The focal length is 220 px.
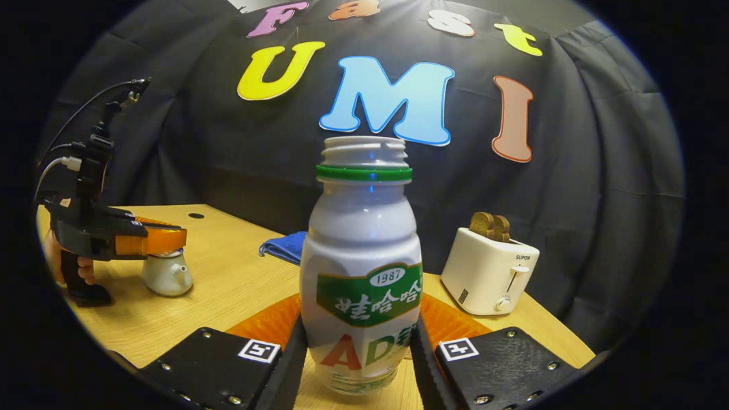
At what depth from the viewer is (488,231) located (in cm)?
37.9

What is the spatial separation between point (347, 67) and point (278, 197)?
0.50m

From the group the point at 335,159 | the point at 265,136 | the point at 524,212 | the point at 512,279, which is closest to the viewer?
the point at 335,159

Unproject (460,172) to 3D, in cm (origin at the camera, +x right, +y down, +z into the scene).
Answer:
(24.9, -9.3, 52.1)

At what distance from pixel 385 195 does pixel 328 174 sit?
0.02 m

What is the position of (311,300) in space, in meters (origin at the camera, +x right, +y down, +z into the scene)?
(-0.021, 0.044, 0.079)

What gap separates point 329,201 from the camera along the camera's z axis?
78 mm

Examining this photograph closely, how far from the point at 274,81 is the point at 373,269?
30.47 inches

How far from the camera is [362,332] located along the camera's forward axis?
7.3 centimetres

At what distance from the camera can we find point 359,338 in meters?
0.07

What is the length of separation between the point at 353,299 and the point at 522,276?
1.229 feet

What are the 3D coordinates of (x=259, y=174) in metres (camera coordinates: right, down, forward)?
(-0.326, -0.105, 0.614)

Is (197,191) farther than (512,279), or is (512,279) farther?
(197,191)

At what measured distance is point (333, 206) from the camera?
0.08 metres

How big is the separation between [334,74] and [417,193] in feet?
1.55

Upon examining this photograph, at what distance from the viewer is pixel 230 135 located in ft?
2.00

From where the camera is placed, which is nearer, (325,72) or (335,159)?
(335,159)

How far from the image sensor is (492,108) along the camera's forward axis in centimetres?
49.1

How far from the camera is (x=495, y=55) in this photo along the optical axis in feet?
1.55

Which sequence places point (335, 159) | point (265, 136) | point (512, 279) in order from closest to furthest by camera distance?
point (335, 159)
point (512, 279)
point (265, 136)

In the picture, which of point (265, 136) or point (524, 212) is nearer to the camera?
point (524, 212)

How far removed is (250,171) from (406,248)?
2.205ft

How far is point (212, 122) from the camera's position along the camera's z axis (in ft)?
1.99
